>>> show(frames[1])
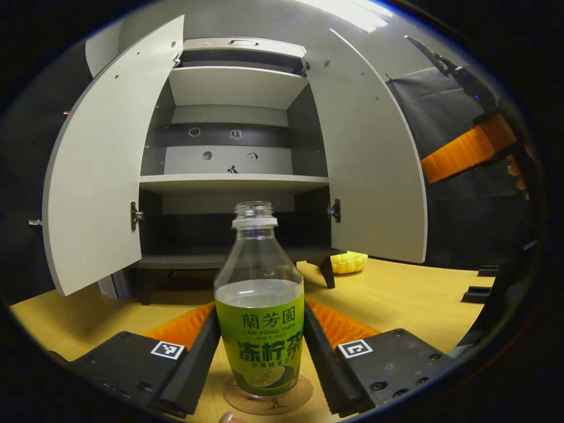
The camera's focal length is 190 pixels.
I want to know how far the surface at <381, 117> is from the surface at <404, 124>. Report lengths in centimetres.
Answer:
5.8 cm
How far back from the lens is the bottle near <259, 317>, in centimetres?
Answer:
9.0 cm
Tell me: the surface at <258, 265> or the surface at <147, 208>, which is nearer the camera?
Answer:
the surface at <258, 265>
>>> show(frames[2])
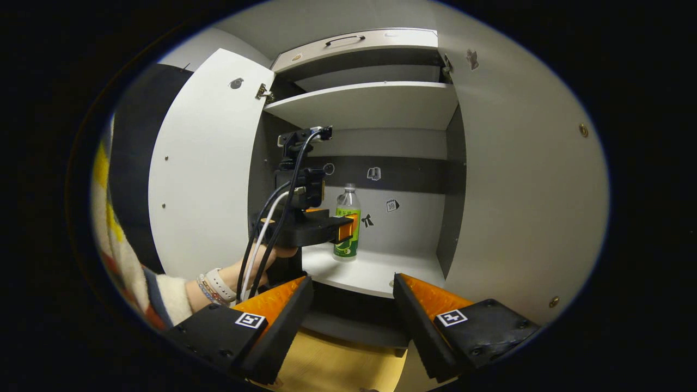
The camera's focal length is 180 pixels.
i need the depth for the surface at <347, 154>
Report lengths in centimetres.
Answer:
55.4 cm
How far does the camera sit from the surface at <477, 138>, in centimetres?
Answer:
17.2 cm
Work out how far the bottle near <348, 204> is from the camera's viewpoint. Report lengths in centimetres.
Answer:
40.4 cm
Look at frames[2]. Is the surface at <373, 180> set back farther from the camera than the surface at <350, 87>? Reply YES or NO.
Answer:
YES
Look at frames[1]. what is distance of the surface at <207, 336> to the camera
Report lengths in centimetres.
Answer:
8.2 cm
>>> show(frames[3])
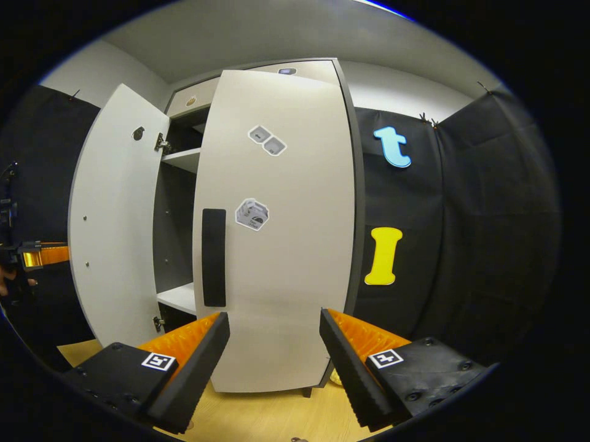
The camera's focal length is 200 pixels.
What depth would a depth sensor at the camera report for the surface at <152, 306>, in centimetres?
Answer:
39.4 cm
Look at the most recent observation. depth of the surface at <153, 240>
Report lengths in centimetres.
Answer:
43.0 cm
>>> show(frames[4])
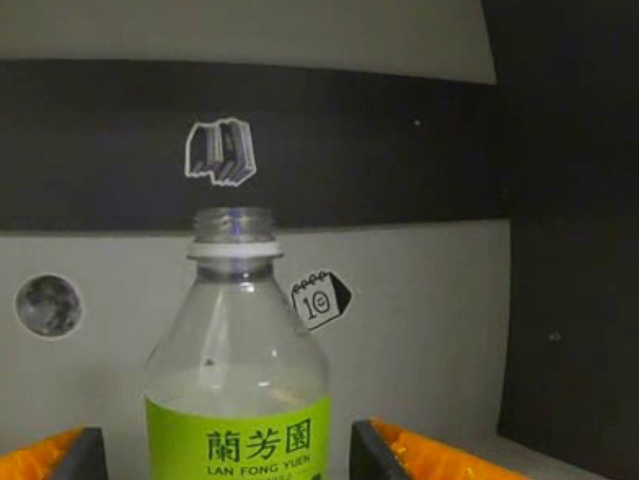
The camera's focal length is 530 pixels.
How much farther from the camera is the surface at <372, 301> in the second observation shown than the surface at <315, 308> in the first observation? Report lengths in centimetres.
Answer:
38.2 cm
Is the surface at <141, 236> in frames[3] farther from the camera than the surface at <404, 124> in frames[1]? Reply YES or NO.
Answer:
YES
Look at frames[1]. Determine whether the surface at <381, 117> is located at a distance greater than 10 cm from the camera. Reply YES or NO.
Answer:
YES
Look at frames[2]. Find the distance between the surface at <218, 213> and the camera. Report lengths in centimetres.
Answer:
30.8 cm
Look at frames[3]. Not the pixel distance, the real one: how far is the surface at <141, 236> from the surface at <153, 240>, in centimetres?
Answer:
4.7 cm
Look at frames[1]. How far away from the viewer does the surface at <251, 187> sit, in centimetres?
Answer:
50.6 cm
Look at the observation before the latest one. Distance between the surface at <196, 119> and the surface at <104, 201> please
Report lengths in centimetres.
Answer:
38.2 cm
